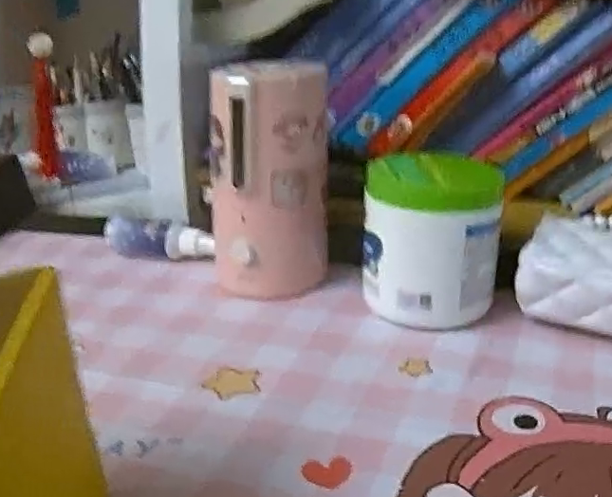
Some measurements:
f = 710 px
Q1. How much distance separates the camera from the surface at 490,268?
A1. 46.6 cm

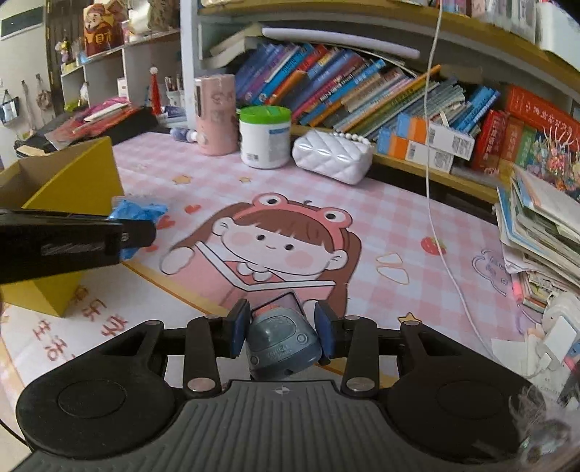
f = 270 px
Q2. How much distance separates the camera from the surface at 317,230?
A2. 34.2 cm

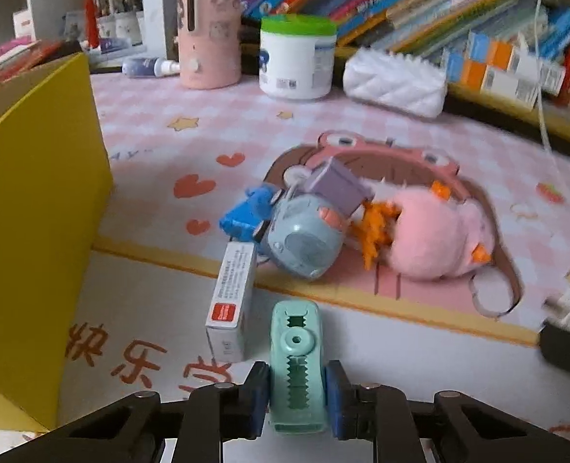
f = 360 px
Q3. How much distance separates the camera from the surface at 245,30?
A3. 50.8 cm

